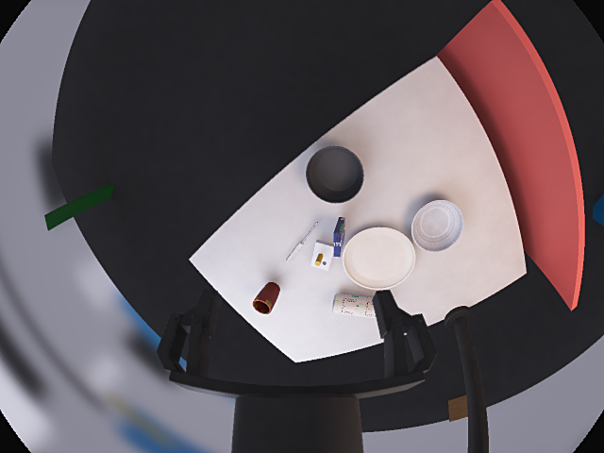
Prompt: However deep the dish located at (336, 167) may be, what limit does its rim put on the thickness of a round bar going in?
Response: Around 106 millimetres.

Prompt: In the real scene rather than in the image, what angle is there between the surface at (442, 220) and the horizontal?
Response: Around 0 deg.

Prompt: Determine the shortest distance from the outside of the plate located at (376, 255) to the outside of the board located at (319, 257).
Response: Around 21 millimetres.

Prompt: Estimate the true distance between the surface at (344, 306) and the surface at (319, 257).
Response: Around 147 millimetres.

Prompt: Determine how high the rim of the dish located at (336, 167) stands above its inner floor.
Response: Around 40 millimetres.

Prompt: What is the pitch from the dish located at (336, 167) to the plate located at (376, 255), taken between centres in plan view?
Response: Around 222 millimetres.

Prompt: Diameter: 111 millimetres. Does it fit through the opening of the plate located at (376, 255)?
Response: Yes.

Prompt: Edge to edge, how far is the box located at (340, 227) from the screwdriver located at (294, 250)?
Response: Around 45 millimetres.

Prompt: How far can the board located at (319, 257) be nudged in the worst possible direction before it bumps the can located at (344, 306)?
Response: Around 72 millimetres.

